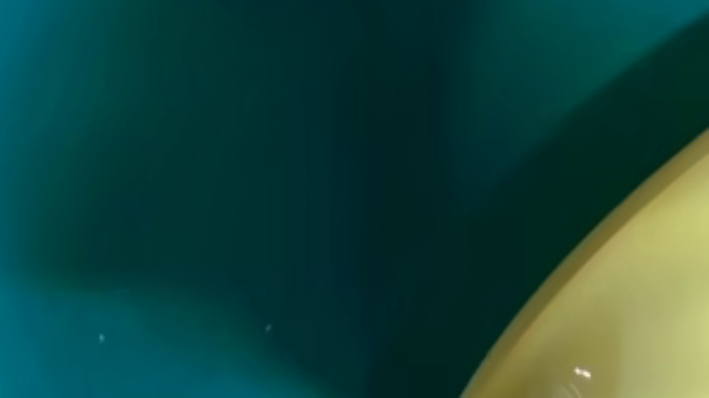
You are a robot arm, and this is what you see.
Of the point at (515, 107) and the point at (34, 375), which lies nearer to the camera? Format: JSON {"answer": "point at (515, 107)"}
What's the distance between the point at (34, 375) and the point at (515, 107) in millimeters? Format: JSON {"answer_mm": 67}
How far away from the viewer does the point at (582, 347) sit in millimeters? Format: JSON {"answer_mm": 85}
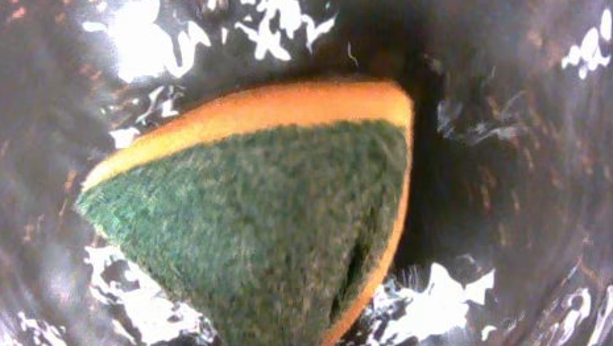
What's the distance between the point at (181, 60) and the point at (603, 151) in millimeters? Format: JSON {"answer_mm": 88}
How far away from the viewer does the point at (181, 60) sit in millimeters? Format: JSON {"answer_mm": 86}
